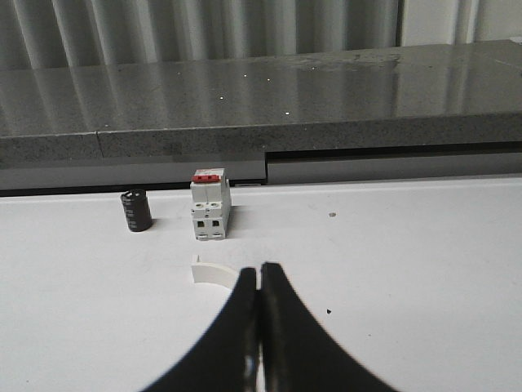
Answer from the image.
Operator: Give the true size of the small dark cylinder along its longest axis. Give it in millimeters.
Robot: I make the small dark cylinder about 52mm.
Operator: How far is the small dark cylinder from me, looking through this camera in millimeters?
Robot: Somewhere near 479mm.
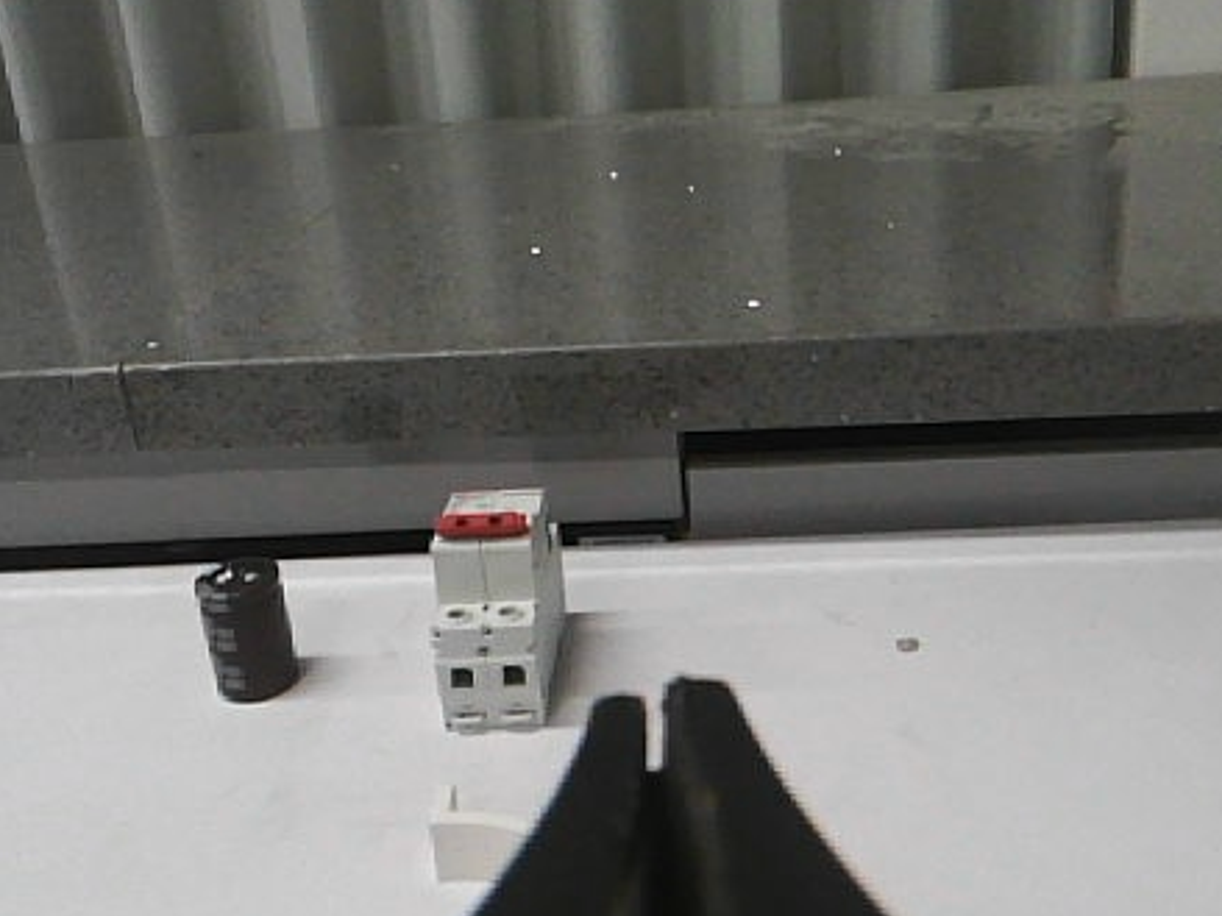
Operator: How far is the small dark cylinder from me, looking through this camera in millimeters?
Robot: Somewhere near 484mm.
